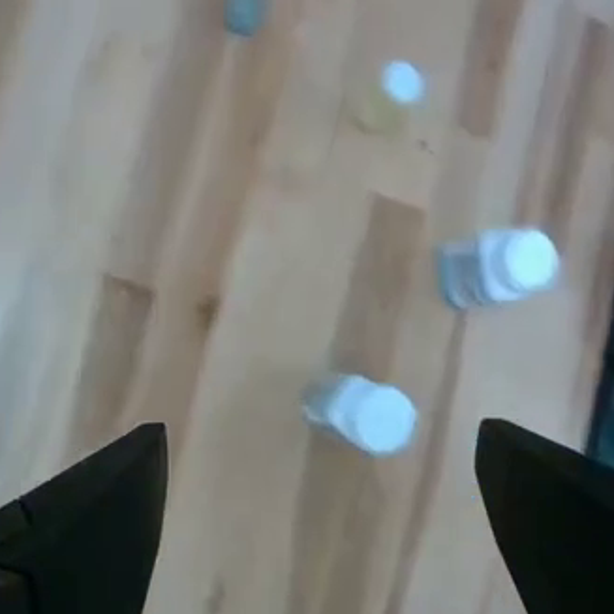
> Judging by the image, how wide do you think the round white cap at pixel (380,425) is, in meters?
0.041
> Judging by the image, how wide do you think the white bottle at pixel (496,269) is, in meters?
0.047
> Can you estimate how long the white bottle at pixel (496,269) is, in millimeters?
87
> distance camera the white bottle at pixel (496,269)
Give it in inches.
15.9
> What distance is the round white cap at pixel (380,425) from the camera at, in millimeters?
362
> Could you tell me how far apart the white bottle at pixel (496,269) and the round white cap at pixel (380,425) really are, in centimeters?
13.6
